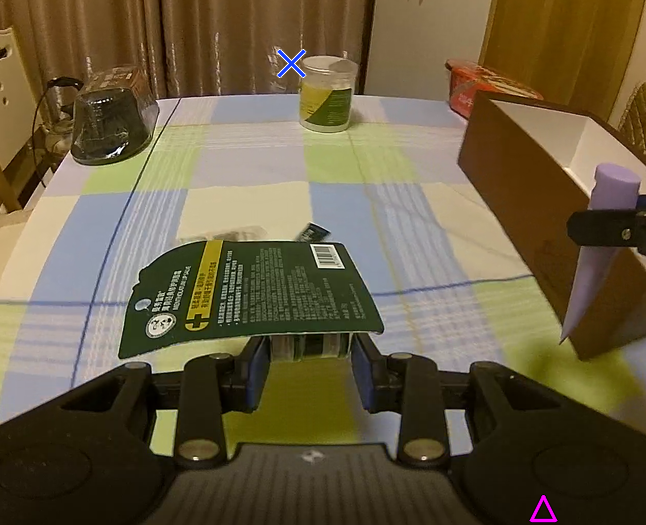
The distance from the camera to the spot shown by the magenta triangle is 4.2 centimetres.
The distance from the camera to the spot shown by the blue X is 139.7 centimetres.
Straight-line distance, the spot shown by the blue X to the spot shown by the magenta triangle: 160.0 centimetres.
